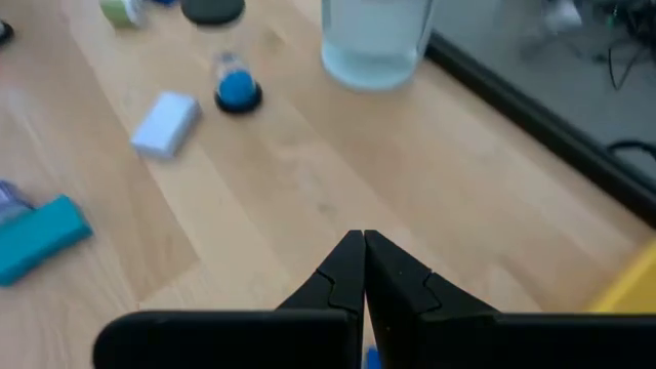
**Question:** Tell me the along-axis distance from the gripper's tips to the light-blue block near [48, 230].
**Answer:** 4.5 in

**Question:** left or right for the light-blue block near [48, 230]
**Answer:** left

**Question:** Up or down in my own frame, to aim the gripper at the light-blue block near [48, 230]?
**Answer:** down

